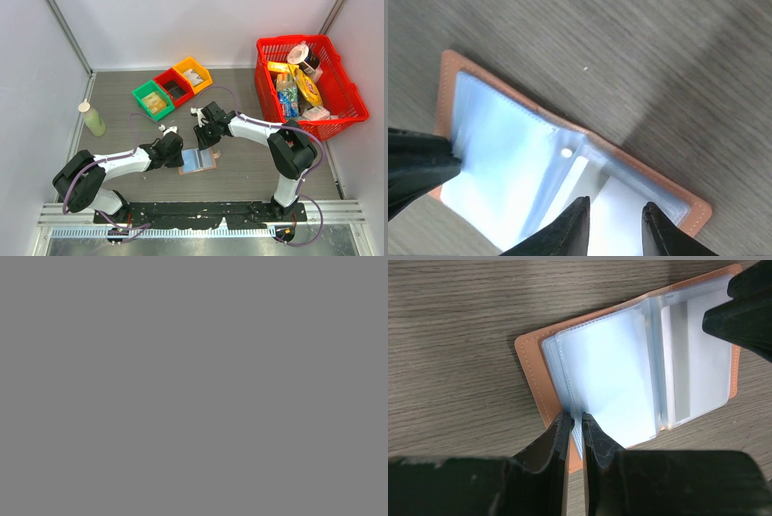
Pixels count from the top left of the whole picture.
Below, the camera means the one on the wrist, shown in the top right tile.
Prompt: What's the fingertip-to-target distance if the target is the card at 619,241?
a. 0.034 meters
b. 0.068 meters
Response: a.

